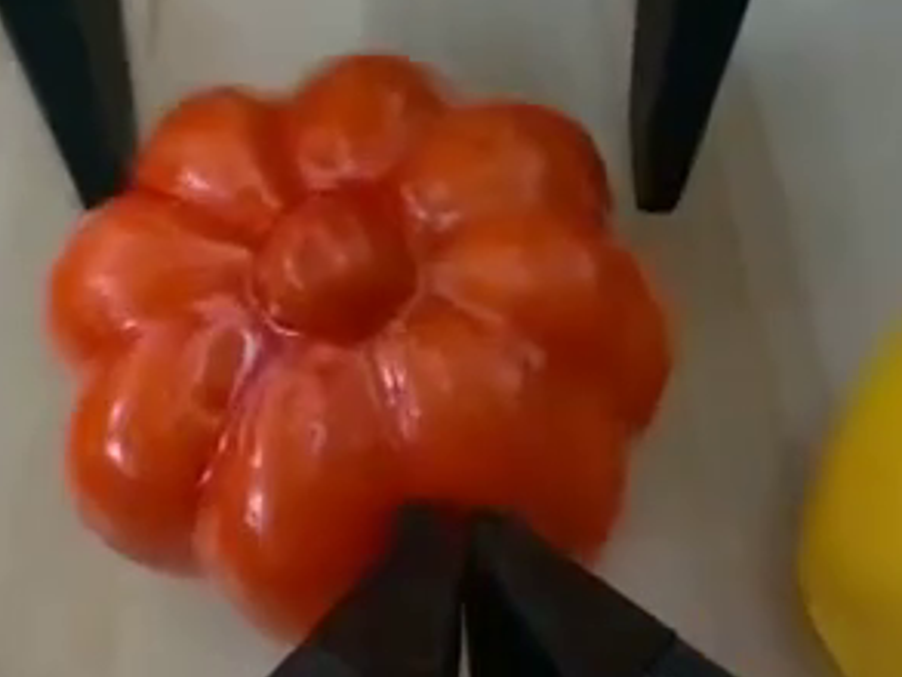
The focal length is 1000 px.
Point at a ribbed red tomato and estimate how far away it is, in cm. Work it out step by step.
Pixel: (364, 333)
Edges: (77, 411), (632, 259)
Size in pixels = sqrt((632 - 77)**2 + (411 - 259)**2) = 575 px
True size ~ 6.7 cm
Depth = focal length * true size / size in pixels = 1000 * 6.7 / 575 = 11.7 cm
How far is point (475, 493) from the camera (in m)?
0.107
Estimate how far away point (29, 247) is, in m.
0.192
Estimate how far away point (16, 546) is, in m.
0.169
